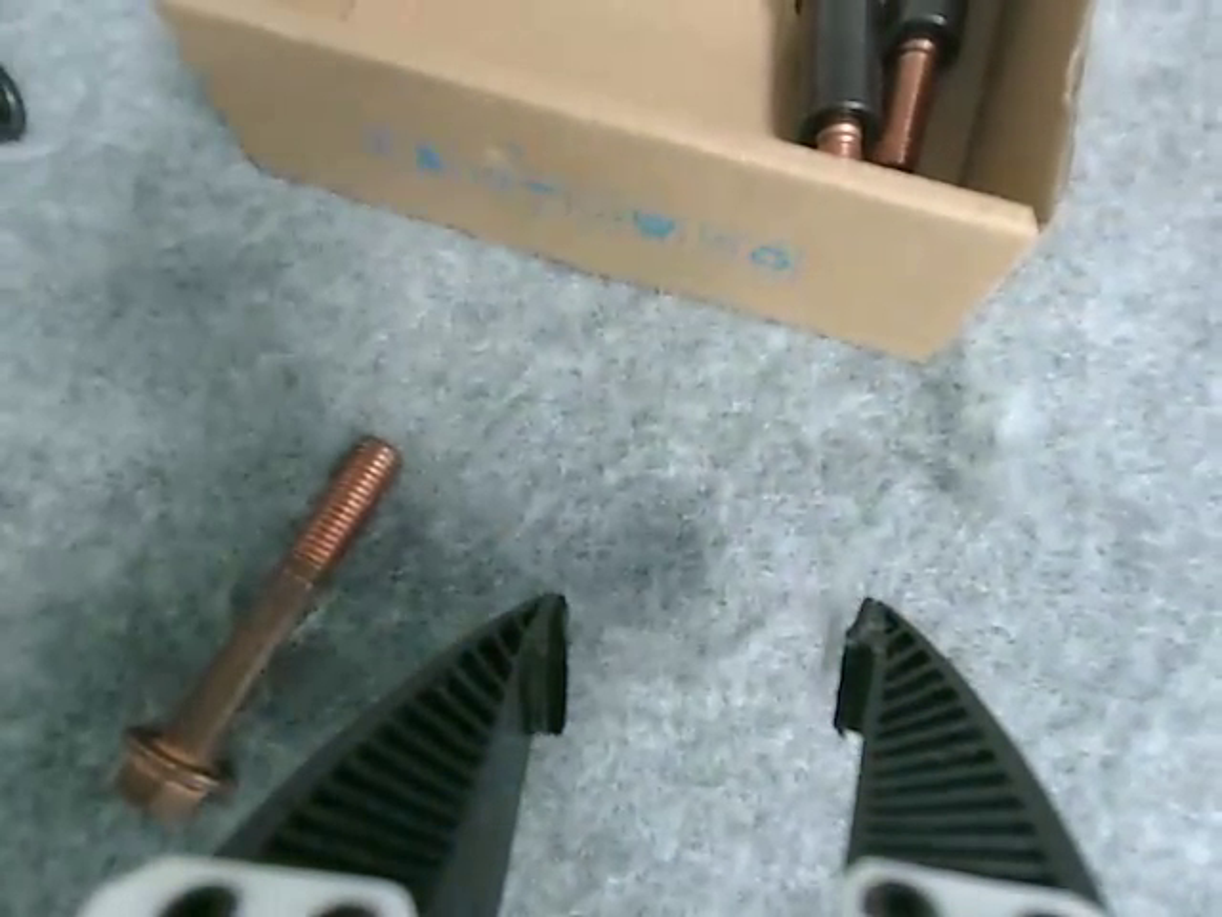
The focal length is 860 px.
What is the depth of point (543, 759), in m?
0.156
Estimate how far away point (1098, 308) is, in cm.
18.6
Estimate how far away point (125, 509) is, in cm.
16.8
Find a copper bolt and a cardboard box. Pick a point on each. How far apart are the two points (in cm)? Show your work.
Copper bolt: at (258, 633), depth ≈ 15.5 cm
Cardboard box: at (573, 174), depth ≈ 15.3 cm
Offset in the image plane ≈ 10.0 cm
Depth offset = 15.5 − 15.3 = 0.2 cm
Total distance = √(offset in the image plane² + depth offset²) = √(10.0² + 0.2²) = 10.0 cm
